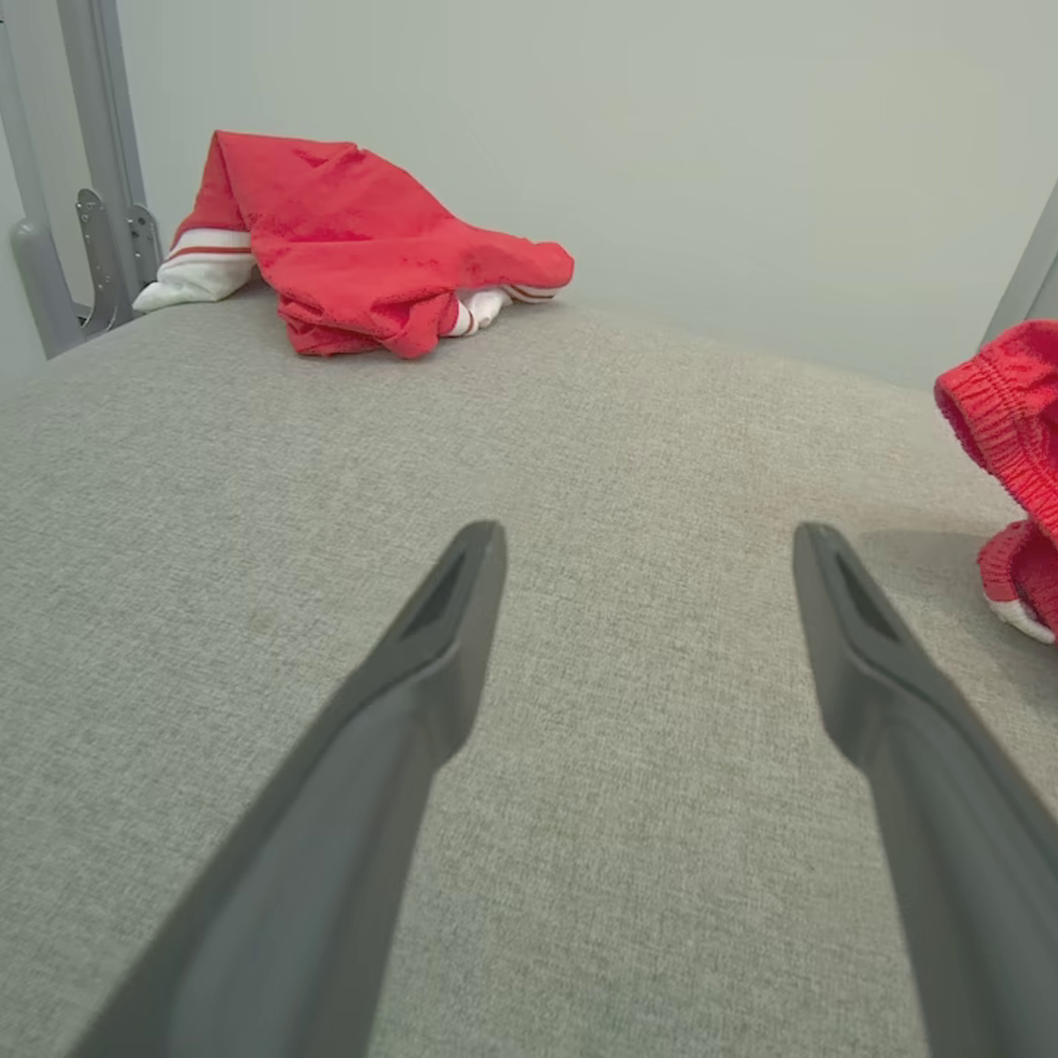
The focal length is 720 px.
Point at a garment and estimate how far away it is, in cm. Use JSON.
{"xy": [396, 276], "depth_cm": 37.1}
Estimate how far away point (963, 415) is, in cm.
25.0
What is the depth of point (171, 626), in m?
0.219
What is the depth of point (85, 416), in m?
0.302
